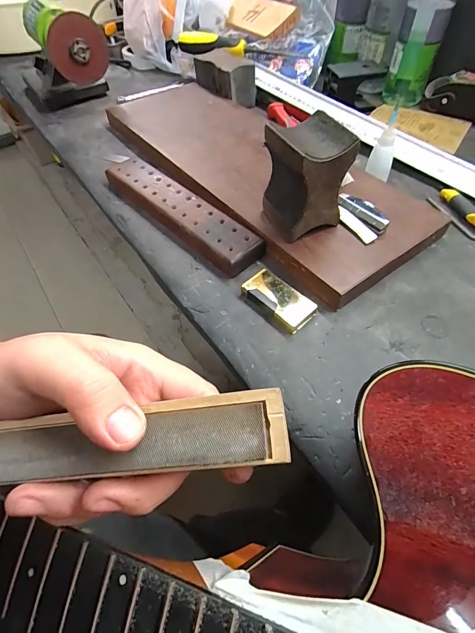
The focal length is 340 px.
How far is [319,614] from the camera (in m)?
0.14

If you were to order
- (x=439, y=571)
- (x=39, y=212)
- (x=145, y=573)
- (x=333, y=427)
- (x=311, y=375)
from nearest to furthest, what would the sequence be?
(x=439, y=571), (x=145, y=573), (x=333, y=427), (x=311, y=375), (x=39, y=212)

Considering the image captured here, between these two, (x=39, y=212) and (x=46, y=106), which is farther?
(x=39, y=212)

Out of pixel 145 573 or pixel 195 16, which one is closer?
pixel 145 573

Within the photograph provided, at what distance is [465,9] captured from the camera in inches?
18.60

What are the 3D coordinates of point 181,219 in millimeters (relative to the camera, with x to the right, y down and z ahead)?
(-63, -110, 379)

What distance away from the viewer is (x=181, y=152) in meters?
0.46

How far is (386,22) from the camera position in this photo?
521mm

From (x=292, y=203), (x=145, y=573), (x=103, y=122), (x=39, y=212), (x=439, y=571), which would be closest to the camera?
(x=439, y=571)

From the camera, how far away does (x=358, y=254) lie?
33.5cm

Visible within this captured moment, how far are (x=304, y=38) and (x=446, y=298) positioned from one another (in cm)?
54.5

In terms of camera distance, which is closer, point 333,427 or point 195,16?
point 333,427

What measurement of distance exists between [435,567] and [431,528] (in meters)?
0.01

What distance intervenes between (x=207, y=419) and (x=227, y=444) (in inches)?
0.59

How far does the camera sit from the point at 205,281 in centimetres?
35.4

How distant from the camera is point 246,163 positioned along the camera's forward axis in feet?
1.43

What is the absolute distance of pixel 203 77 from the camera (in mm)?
591

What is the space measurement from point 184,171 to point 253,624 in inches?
16.92

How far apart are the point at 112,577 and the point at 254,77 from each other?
0.66m

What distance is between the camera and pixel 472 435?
5.37 inches

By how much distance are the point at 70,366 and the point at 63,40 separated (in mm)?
593

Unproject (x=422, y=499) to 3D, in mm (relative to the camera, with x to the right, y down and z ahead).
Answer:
(74, 74, 136)

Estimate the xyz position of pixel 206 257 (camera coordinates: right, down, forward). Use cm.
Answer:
(-3.4, -6.4, 36.5)
